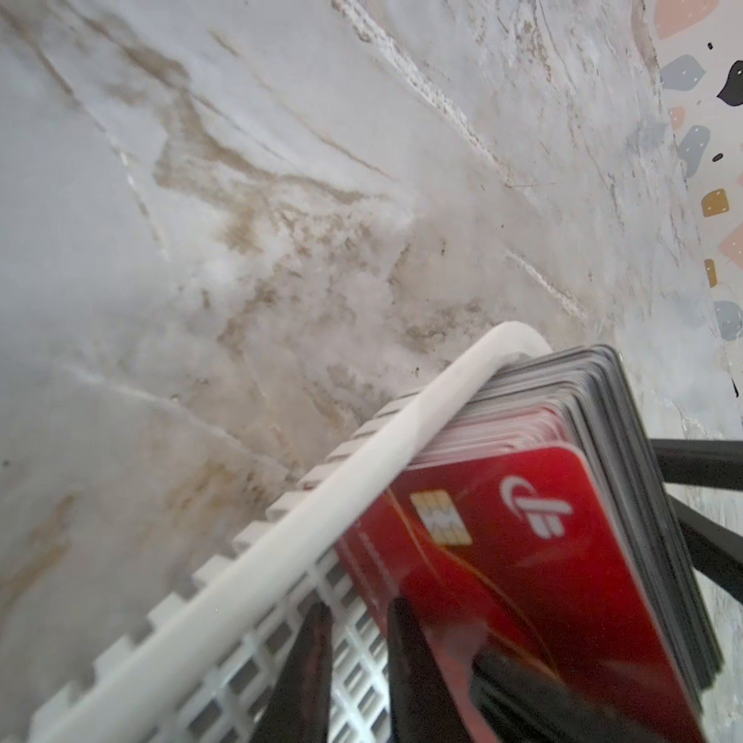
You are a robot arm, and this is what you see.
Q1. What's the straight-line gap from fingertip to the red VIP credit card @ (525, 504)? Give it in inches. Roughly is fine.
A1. It's 2 in.

